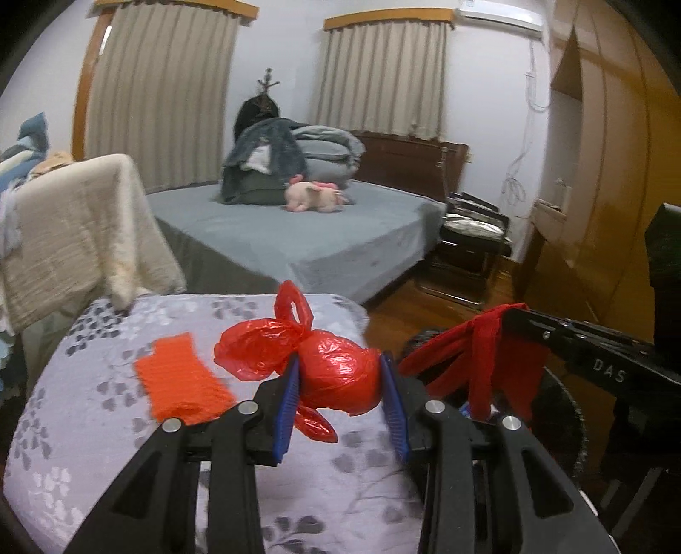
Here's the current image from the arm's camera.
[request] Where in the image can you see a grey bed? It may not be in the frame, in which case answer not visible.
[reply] column 298, row 230
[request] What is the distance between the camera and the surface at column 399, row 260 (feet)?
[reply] Seen from the camera, the surface at column 399, row 260 lies at a depth of 4.6 feet.
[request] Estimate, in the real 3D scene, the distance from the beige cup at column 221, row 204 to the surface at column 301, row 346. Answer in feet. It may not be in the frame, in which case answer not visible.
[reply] not visible
